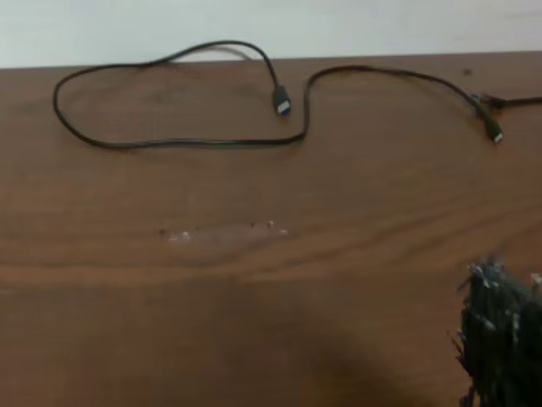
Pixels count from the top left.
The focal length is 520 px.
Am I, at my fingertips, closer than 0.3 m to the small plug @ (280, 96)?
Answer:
no
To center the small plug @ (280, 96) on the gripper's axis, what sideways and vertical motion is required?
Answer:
right by 0.083 m, down by 0.106 m
